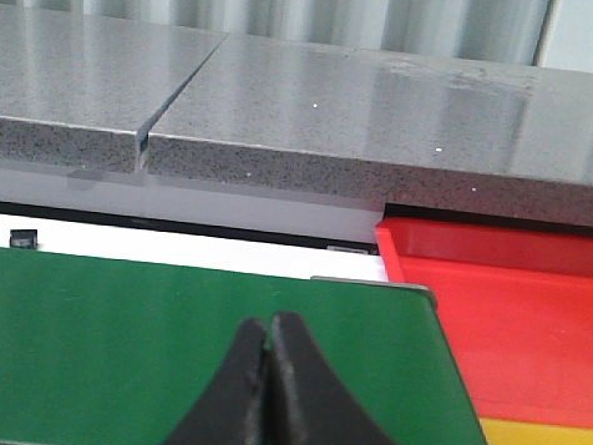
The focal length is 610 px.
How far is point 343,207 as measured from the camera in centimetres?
56.3

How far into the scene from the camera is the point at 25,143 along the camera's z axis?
20.62 inches

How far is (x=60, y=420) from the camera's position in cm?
25.7

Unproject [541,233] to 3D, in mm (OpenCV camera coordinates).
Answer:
(217, 9, 562)

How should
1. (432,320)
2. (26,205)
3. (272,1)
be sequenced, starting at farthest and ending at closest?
(272,1) > (26,205) > (432,320)

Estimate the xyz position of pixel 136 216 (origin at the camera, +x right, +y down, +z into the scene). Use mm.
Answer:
(-151, -6, 573)

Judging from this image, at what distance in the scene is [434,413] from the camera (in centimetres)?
29.2

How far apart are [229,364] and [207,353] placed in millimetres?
221

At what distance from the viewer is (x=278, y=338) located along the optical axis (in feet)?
0.34

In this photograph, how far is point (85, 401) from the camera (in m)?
0.27

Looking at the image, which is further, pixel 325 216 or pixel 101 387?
pixel 325 216

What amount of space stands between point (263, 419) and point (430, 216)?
499 mm

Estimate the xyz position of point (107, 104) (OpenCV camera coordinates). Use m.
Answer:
(-0.183, -0.115, 0.583)

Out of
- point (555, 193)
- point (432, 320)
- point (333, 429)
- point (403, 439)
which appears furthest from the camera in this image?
point (555, 193)

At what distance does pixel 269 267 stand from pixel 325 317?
18.6cm

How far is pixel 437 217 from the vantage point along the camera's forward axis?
565 mm

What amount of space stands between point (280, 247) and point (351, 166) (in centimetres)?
10.1

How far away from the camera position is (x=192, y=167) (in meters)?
0.53

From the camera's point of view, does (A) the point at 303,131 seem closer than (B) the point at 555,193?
No

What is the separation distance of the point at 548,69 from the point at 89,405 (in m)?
0.97

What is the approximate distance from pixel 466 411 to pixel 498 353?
16.9cm

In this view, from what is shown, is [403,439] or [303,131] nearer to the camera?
[403,439]

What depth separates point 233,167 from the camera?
1.743ft
